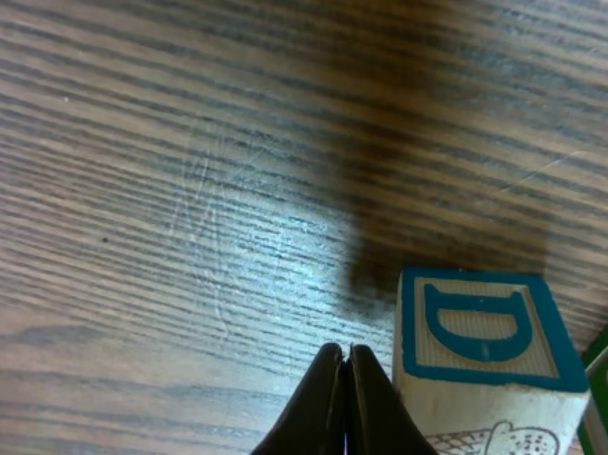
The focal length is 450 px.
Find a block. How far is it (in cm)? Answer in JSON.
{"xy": [490, 383], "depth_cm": 7.4}
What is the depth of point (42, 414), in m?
0.140
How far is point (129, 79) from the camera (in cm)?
8.3
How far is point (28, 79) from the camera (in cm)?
8.5
